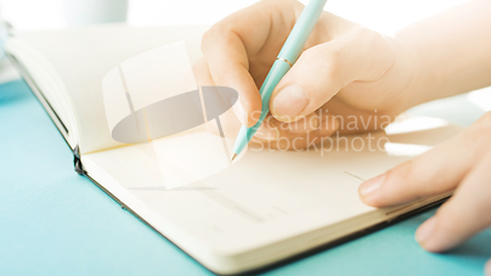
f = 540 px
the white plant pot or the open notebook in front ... the open notebook
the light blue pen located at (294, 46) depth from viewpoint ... 31.5 cm
